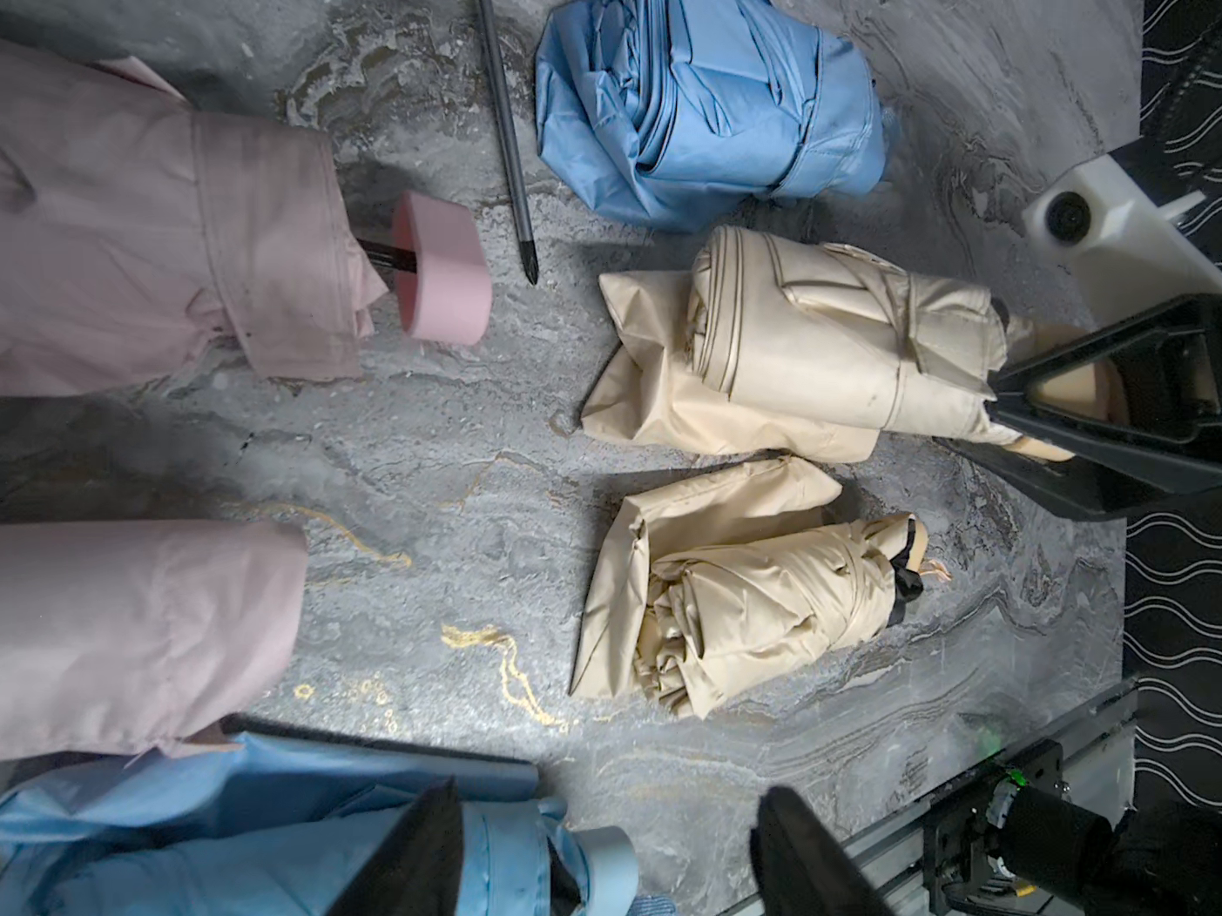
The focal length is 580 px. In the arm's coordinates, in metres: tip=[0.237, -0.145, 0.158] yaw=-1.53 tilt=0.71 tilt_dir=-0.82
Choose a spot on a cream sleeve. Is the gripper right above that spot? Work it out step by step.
Cream sleeve: pixel (636, 398)
Spot straight below the gripper: (399, 629)
Offset right in the image ≈ 0.094 m
Offset up in the image ≈ 0.085 m
Image right, in the arm's axes = (cos(yaw), sin(yaw)) = (cos(-1.53), sin(-1.53)) = (0.041, -0.999)
Image up, in the arm's axes = (-sin(yaw), cos(yaw)) = (0.999, 0.041)
Move = offset right × image right + offset up × image up = 0.094 × (0.041, -0.999) + 0.085 × (0.999, 0.041) = (0.089, -0.090) m
Target = tip + move = (0.237, -0.145) + (0.089, -0.090) = (0.326, -0.235) m
Distance to move = √(0.089² + (-0.090)²) = 0.127 m
Lined up (within 0.02 m)? 0.127 ≥ 0.02, so no
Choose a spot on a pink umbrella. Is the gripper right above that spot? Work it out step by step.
Pink umbrella: pixel (61, 245)
Spot straight below the gripper: (399, 629)
Offset right in the image ≈ -0.082 m
Offset up in the image ≈ 0.100 m
Image right, in the arm's axes = (cos(yaw), sin(yaw)) = (cos(-1.53), sin(-1.53)) = (0.041, -0.999)
Image up, in the arm's axes = (-sin(yaw), cos(yaw)) = (0.999, 0.041)
Move = offset right × image right + offset up × image up = -0.082 × (0.041, -0.999) + 0.100 × (0.999, 0.041) = (0.097, 0.086) m
Target = tip + move = (0.237, -0.145) + (0.097, 0.086) = (0.334, -0.059) m
Distance to move = √(0.097² + 0.086²) = 0.130 m
Lined up (within 0.02 m)? 0.130 ≥ 0.02, so no
